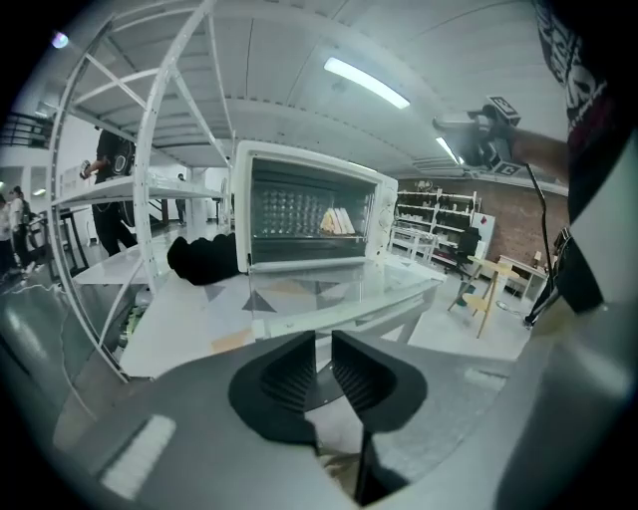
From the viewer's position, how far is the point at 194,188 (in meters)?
0.678

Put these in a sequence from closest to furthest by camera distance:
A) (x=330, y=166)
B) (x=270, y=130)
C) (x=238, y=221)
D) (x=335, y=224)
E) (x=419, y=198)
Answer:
(x=238, y=221)
(x=330, y=166)
(x=335, y=224)
(x=270, y=130)
(x=419, y=198)

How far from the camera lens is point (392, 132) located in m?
2.614

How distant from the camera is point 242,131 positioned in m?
3.115

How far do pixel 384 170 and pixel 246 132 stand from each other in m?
4.640

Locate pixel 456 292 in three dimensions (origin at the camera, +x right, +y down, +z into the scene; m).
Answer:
(2.248, 0.597, 1.941)

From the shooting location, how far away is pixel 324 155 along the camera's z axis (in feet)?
0.932

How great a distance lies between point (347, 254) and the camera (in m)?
0.431

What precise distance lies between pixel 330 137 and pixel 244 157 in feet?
14.207

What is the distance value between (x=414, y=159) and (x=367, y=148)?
1.452 m

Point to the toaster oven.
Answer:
(310, 214)

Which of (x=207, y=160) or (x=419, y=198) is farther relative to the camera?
(x=419, y=198)

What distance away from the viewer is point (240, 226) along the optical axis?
262mm

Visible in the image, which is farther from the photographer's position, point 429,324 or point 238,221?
point 429,324

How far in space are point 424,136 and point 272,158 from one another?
3.941 metres

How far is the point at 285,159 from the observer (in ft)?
0.843

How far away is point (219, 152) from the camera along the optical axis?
3.650 feet

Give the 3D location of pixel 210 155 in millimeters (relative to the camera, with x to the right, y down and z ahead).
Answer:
(-1132, -1046, 1176)
